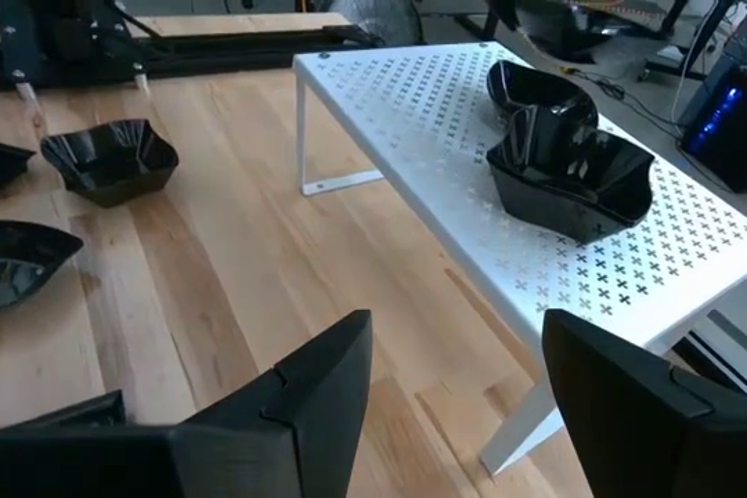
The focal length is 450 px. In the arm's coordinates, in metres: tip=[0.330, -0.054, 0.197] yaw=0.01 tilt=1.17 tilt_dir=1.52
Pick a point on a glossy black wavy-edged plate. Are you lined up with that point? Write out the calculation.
Glossy black wavy-edged plate: at (572, 172)
Where the gripper would land, going straight down: below the image
Gap right in the image ≈ 0.100 m
Gap up in the image ≈ 0.185 m
Image right, in the arm's axes = (cos(yaw), sin(yaw)) = (cos(0.01), sin(0.01)) = (1.000, 0.010)
Image up, in the arm's axes = (-sin(yaw), cos(yaw)) = (-0.010, 1.000)
Move = gap right × image right + gap up × image up = 0.100 × (1.000, 0.010) + 0.185 × (-0.010, 1.000) = (0.098, 0.186) m
New position = tip + move = (0.330, -0.054) + (0.098, 0.186) = (0.428, 0.132) m
Length of the move = √(0.098² + 0.186²) = 0.210 m
Lined up (within 0.02 m)? 0.210 ≥ 0.02, so no
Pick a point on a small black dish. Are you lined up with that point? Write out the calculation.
Small black dish: at (114, 159)
Where the gripper would land, going straight down: below the image
Gap right in the image ≈ -0.273 m
Gap up in the image ≈ 0.287 m
Image right, in the arm's axes = (cos(yaw), sin(yaw)) = (cos(0.01), sin(0.01)) = (1.000, 0.010)
Image up, in the arm's axes = (-sin(yaw), cos(yaw)) = (-0.010, 1.000)
Move = gap right × image right + gap up × image up = -0.273 × (1.000, 0.010) + 0.287 × (-0.010, 1.000) = (-0.276, 0.284) m
New position = tip + move = (0.330, -0.054) + (-0.276, 0.284) = (0.054, 0.230) m
Length of the move = √((-0.276)² + 0.284²) = 0.396 m
Lined up (within 0.02 m)? 0.396 ≥ 0.02, so no
